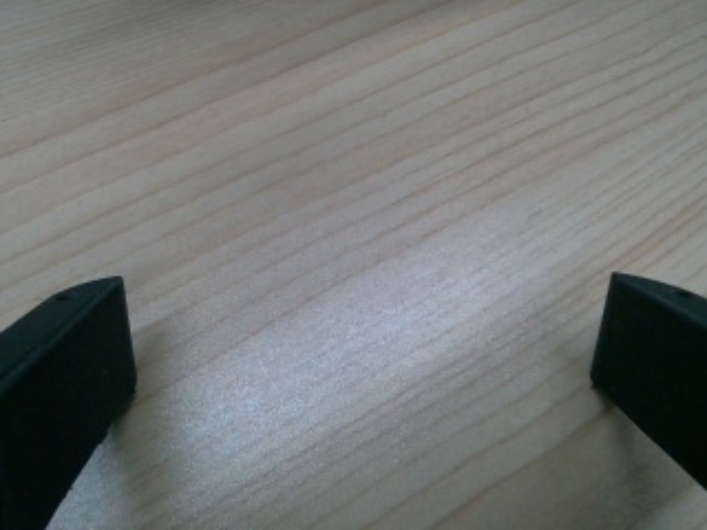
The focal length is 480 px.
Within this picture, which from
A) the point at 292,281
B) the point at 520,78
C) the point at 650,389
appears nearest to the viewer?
the point at 650,389

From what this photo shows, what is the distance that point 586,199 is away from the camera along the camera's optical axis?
16.0 cm

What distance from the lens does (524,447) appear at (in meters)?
0.124

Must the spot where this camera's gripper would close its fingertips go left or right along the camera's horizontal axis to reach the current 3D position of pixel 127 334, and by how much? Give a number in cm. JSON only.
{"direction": "left", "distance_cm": 4.3}

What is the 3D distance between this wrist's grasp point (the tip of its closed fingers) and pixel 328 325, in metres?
0.024

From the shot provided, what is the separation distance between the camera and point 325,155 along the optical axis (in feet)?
0.531

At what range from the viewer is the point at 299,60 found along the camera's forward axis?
0.182 m

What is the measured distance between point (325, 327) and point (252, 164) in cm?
6.2

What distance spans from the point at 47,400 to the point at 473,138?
14.9 cm

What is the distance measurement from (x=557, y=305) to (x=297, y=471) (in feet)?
0.282

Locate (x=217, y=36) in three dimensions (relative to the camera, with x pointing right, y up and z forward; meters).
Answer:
(-0.054, 0.091, 0.186)

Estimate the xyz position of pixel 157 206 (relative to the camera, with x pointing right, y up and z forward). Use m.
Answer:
(-0.063, 0.019, 0.149)

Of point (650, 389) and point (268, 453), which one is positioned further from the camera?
point (268, 453)

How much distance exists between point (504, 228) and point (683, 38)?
0.399 ft

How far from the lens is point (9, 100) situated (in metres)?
0.166

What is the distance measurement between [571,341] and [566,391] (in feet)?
0.048

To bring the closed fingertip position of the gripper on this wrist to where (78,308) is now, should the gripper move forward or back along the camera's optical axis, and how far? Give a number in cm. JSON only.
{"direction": "back", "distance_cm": 4.0}

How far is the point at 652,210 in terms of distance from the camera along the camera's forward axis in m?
0.160

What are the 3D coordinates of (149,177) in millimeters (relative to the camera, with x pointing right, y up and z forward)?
(-68, 29, 153)

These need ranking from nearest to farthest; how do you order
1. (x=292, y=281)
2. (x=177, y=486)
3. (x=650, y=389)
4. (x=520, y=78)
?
(x=650, y=389), (x=177, y=486), (x=292, y=281), (x=520, y=78)

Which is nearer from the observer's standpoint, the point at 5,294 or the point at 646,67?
the point at 5,294

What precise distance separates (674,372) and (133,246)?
0.445ft

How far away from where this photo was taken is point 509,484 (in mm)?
120

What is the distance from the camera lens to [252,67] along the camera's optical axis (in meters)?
0.179

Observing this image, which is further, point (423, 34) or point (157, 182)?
point (423, 34)

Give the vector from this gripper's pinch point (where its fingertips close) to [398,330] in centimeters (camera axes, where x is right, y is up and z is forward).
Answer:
(1.3, -1.1, 2.2)

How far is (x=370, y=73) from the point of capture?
0.592 feet
